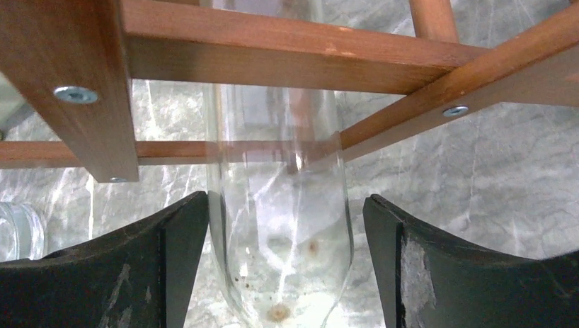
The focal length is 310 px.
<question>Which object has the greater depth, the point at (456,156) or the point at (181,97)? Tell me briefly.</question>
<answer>The farther one is the point at (181,97).</answer>
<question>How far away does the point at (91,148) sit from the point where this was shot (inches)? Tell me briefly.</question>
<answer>Approximately 4.0 in.</answer>
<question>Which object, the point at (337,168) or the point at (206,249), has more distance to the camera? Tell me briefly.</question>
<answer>My answer is the point at (206,249).</answer>
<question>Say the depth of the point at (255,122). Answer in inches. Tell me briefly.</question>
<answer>About 4.5 in.</answer>
